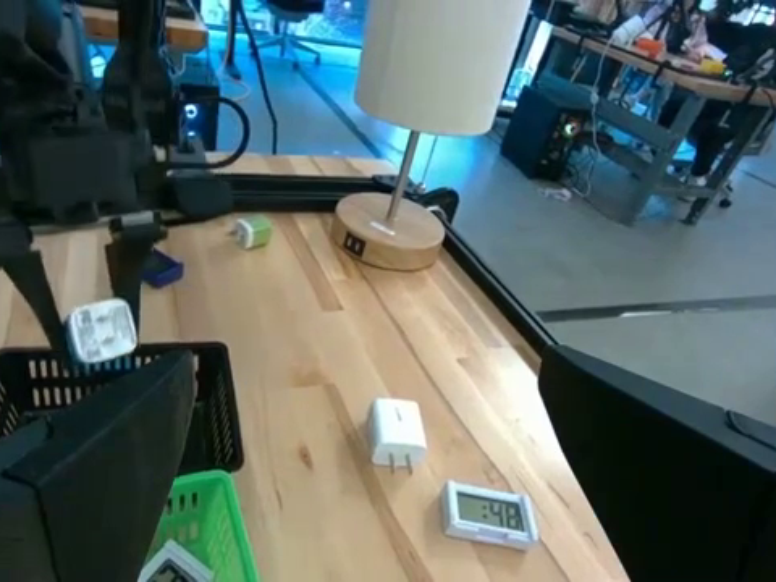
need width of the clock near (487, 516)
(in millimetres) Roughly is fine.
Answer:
~36 mm
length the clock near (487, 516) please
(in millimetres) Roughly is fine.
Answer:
~65 mm
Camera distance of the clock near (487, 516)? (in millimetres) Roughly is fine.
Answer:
~363 mm
